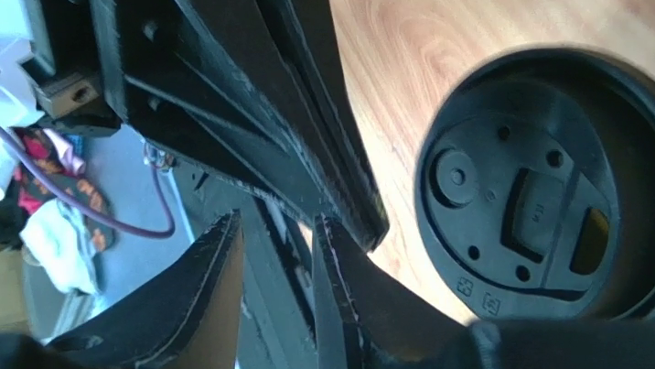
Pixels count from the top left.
Q1. I'd like to know which is nearer the camera: the lidded cup near (565, 187) or the spot at (159, 290).
A1. The spot at (159, 290) is closer.

Q2. Given the spot at (621, 172) and the spot at (456, 162), return the one farther from the camera.
A2. Probably the spot at (456, 162).

Q3. As seen in the photo, which lies farther from the camera: the spot at (501, 88) or the spot at (281, 119)?
A3. It's the spot at (501, 88).

Q4. Tell me how far it is between the lidded cup near (565, 187) and the spot at (281, 119). (in cm)
A4. 7.6 cm

Q5. Compute the depth of the spot at (178, 130) in camera coordinates. (in cm)
A5. Depth: 17.5 cm.

Q6. I need to know: is the spot at (239, 56) over 5.7 cm from the camera?
A6. yep

